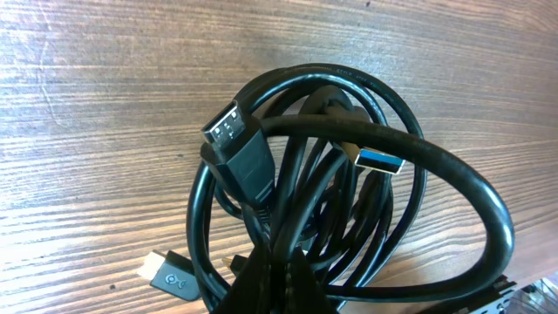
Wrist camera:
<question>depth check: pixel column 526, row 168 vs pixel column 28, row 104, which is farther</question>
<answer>Pixel column 526, row 168</answer>
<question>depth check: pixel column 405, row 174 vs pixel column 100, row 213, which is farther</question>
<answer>Pixel column 405, row 174</answer>
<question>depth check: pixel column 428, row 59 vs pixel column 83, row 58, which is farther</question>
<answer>Pixel column 428, row 59</answer>
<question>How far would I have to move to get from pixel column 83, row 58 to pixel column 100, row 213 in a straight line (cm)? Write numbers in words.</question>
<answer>Nine centimetres</answer>
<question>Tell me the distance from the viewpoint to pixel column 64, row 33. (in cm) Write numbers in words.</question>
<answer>Thirteen centimetres</answer>
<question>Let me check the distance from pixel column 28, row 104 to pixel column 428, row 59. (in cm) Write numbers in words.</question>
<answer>Twenty-seven centimetres</answer>
